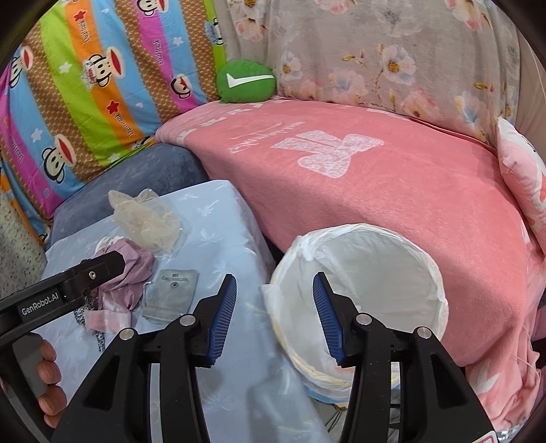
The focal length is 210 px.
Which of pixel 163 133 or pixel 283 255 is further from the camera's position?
pixel 163 133

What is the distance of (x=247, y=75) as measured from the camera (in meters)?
0.98

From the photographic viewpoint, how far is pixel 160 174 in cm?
69.3

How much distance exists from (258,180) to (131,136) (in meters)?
0.83

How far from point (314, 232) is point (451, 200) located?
0.972 feet

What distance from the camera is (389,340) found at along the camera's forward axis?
0.06m

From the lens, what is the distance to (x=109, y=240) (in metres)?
0.36

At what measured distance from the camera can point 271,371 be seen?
19.6cm

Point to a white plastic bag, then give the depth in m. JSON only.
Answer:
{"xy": [362, 300], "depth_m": 0.417}

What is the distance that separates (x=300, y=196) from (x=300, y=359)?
0.30m

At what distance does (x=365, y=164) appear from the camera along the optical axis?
1.374 ft

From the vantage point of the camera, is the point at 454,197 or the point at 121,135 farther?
the point at 121,135

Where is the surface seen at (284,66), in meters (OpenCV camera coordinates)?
(0.053, -0.875, 0.887)

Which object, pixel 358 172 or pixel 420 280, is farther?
pixel 358 172

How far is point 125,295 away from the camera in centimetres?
25.1

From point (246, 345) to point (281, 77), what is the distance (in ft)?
4.06

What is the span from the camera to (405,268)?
0.30m

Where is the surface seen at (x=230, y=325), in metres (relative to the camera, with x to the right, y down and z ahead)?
(-0.055, 0.121, 0.242)
